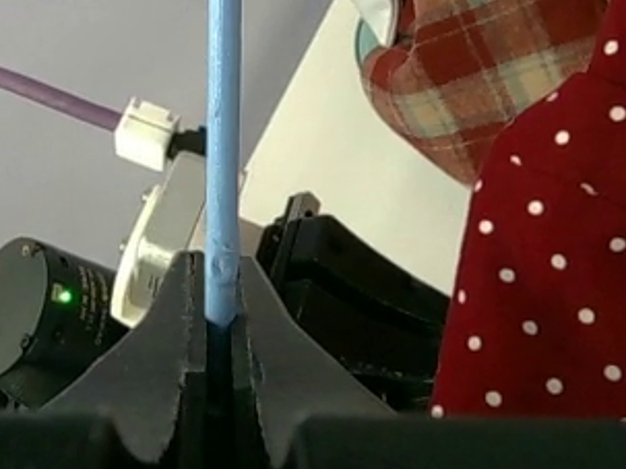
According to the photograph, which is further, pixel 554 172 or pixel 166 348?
pixel 554 172

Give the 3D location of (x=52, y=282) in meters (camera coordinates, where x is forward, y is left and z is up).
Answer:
(0.294, 0.096, -0.018)

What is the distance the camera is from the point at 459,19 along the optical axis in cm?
60.4

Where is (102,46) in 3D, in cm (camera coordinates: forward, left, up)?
(83.1, 22.4, 20.0)

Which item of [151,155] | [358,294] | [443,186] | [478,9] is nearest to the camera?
[151,155]

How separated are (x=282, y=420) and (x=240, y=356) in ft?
0.068

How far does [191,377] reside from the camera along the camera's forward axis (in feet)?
0.289

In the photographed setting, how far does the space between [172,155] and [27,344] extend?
93mm

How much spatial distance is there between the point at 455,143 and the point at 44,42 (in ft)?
1.390

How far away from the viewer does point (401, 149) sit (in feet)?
2.616

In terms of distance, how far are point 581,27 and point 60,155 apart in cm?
53.4

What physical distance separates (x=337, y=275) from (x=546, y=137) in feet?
0.370

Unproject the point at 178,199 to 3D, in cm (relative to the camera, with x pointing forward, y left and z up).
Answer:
(24.6, 4.1, 1.1)

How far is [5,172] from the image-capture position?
2.674 feet

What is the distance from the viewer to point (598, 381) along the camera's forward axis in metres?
0.183

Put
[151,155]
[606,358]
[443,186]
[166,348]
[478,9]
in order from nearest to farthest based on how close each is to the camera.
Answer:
1. [166,348]
2. [606,358]
3. [151,155]
4. [478,9]
5. [443,186]

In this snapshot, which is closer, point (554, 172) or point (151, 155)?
point (554, 172)

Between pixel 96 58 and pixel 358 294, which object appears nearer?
pixel 358 294

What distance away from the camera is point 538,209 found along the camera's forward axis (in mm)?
187

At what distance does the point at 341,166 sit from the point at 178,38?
23.6cm

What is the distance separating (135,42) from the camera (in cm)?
85.3

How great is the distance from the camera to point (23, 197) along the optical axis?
0.837 m

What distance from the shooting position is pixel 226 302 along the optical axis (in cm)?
11.3
